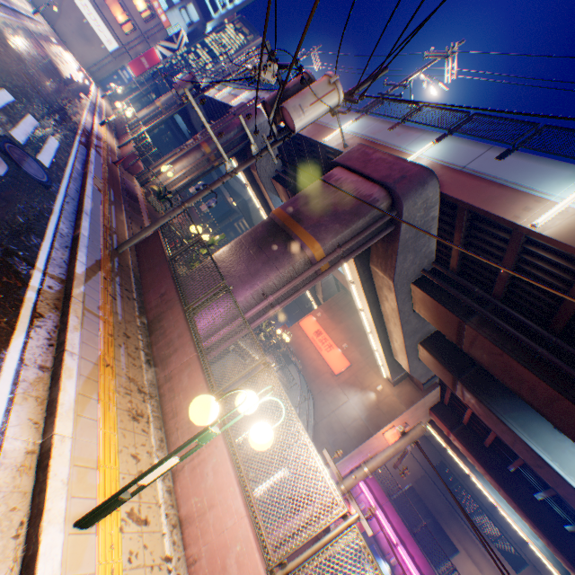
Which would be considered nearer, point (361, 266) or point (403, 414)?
point (361, 266)

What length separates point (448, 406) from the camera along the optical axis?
901 inches

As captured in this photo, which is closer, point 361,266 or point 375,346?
point 361,266

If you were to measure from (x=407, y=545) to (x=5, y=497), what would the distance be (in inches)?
1002

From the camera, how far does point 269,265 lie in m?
9.28

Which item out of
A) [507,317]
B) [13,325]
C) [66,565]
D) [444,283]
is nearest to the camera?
[66,565]

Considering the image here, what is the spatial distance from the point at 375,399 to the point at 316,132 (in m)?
18.8

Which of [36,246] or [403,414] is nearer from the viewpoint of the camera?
[36,246]

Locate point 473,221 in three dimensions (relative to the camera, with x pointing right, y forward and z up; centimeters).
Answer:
(597, 925, 212)

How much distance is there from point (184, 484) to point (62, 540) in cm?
185

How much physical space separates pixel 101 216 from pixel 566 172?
13659mm

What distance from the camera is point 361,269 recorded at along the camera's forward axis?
12039mm

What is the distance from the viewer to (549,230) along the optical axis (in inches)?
281

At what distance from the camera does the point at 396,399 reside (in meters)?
21.4

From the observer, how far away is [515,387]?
9.70m

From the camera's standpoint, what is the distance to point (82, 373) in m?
4.32

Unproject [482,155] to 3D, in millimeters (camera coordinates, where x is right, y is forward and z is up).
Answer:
(6454, 9539, 4367)

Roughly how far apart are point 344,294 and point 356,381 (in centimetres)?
890

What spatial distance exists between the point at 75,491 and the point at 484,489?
31044 millimetres

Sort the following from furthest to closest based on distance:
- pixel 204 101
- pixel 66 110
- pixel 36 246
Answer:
1. pixel 66 110
2. pixel 204 101
3. pixel 36 246

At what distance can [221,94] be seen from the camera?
28.2 metres

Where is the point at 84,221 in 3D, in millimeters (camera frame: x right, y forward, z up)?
(-5466, 7723, 1774)

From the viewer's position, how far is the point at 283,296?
970cm
